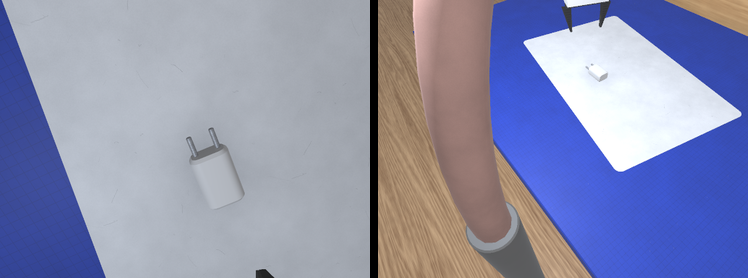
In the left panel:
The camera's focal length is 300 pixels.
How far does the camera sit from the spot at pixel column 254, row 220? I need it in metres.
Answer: Approximately 0.271 metres
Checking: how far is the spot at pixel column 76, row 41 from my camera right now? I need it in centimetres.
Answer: Approximately 22.2 centimetres
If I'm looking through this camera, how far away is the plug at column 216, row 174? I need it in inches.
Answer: Approximately 9.1 inches
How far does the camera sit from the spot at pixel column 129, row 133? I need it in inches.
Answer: Approximately 9.5 inches
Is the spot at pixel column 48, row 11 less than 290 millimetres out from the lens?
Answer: Yes
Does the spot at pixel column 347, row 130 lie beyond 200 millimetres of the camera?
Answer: Yes
